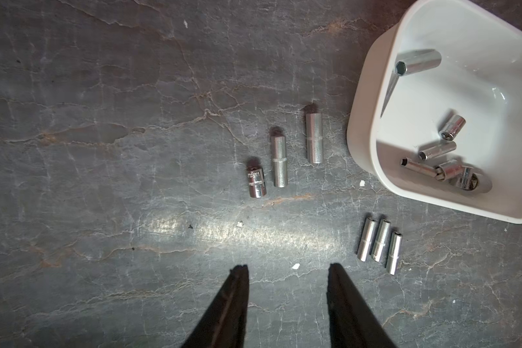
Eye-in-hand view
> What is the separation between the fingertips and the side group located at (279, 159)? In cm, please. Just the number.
13.3
